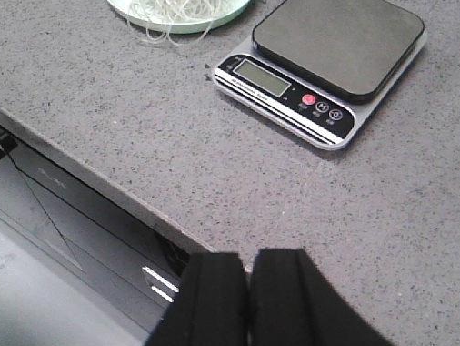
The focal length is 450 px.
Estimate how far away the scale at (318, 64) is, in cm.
45.3
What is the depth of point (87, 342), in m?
1.123
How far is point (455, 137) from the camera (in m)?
0.423
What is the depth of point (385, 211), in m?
0.374
